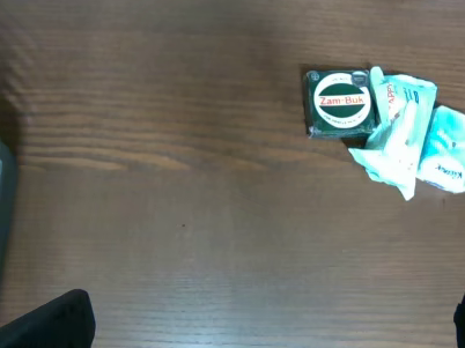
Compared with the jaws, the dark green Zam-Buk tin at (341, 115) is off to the right.
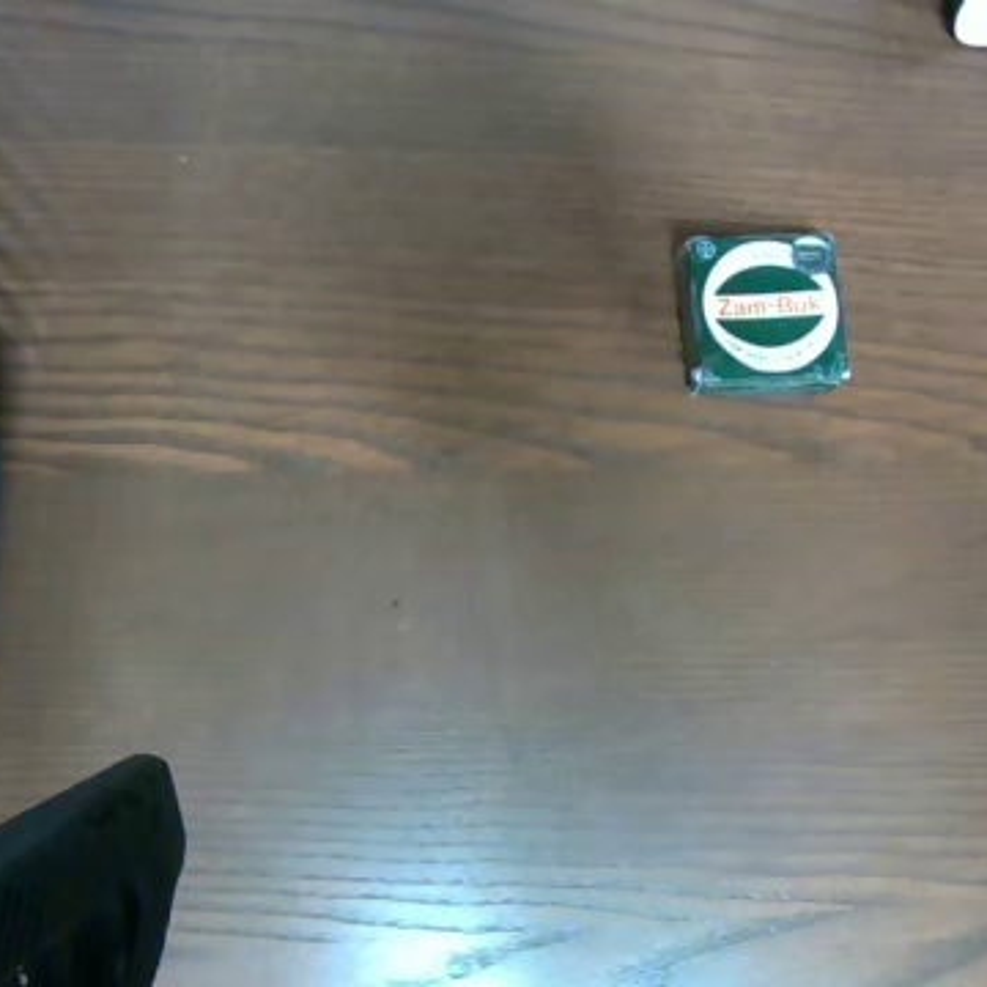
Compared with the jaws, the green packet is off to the right.
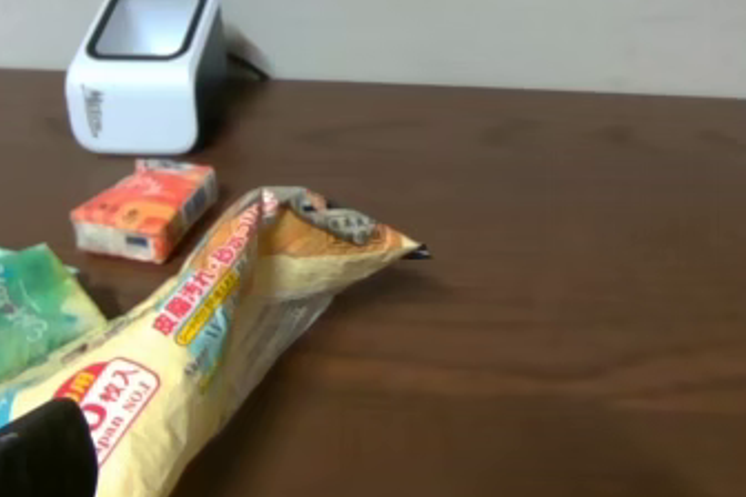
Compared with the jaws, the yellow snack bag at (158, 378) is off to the left.
